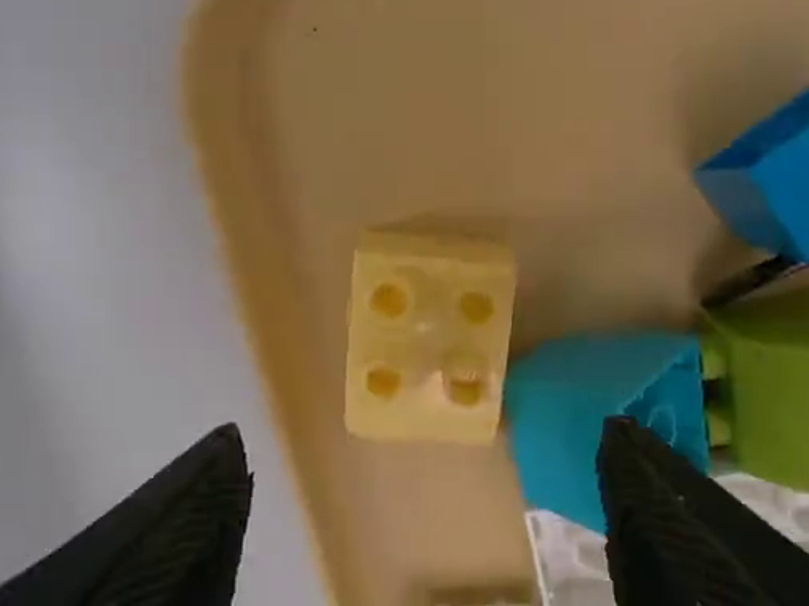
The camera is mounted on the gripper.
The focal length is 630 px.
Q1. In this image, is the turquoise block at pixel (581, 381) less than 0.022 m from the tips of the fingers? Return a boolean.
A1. false

